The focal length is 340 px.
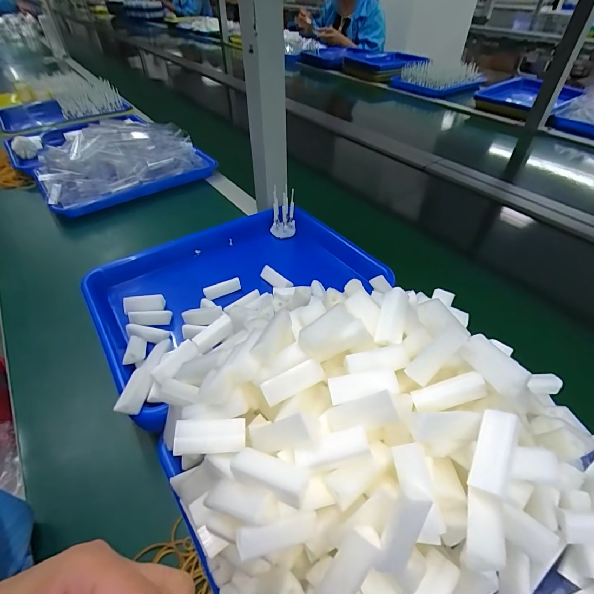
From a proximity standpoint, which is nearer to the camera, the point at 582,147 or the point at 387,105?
the point at 582,147

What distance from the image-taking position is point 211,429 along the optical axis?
0.729 ft

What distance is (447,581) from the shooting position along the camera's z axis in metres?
0.21

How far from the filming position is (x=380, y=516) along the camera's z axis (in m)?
0.19

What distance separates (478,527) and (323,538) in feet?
0.29

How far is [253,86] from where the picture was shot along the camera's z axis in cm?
52.5

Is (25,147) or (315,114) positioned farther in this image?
(315,114)

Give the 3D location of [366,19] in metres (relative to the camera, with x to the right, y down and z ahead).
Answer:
(0.419, -1.674, 2.049)

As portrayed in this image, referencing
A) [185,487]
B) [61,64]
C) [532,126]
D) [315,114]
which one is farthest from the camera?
[61,64]

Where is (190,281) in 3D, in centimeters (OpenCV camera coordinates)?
(-15.8, -2.3, 50.6)

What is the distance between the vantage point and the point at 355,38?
6.891ft

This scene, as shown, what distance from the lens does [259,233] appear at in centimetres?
54.2

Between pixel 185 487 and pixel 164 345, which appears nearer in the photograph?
pixel 185 487

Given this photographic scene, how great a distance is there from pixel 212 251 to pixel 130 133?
0.44 m

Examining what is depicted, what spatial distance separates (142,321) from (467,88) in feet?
5.23

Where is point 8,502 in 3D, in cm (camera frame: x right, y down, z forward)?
(-21.8, 15.5, 25.7)

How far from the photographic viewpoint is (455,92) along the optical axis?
53.78 inches

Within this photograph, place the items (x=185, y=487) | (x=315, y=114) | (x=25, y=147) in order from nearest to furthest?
(x=185, y=487) → (x=25, y=147) → (x=315, y=114)

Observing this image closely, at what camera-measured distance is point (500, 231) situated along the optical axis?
133.4 cm

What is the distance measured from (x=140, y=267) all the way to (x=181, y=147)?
404mm

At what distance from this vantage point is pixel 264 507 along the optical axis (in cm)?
18.7

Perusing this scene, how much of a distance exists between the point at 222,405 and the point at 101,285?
0.30 meters

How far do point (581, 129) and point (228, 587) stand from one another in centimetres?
137.7
